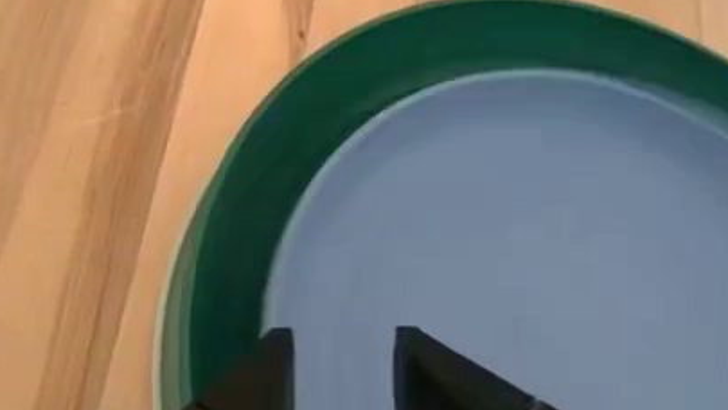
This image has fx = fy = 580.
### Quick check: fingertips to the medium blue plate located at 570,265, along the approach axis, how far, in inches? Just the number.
4.0

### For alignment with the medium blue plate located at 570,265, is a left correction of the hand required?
No.

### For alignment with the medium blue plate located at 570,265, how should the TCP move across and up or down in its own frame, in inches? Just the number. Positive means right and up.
(3.7, -0.9)

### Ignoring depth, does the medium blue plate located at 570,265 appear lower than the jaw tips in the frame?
No.

